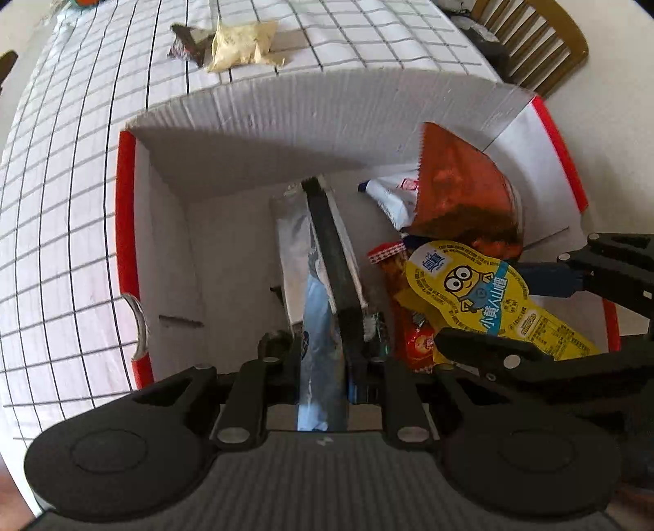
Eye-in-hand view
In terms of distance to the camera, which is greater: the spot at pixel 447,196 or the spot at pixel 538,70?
The spot at pixel 538,70.
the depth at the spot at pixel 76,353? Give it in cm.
19.6 cm.
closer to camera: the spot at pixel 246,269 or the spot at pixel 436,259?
The spot at pixel 436,259.
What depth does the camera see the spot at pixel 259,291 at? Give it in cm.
22.1 cm.
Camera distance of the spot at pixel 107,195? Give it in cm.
22.4 cm.
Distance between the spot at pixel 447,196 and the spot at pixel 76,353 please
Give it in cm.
31.0 cm.
